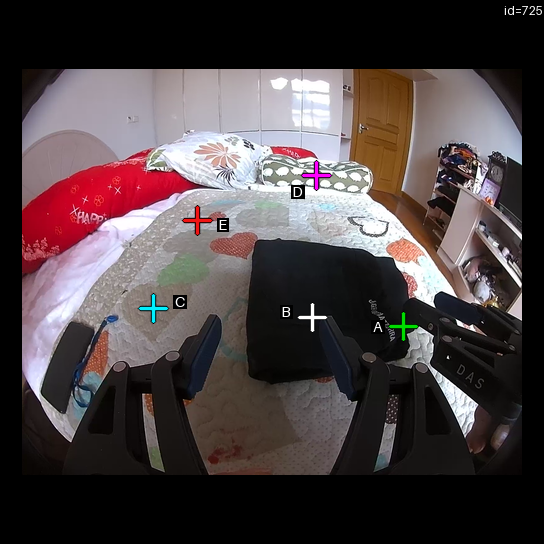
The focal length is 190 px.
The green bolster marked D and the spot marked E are 0.42 meters apart.
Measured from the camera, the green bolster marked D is 0.59 meters away.
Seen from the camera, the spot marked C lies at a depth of 0.24 meters.
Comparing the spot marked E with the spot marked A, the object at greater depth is the spot marked E.
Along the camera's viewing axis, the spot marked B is 0.20 meters out.
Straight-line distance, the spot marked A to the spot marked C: 0.33 meters.
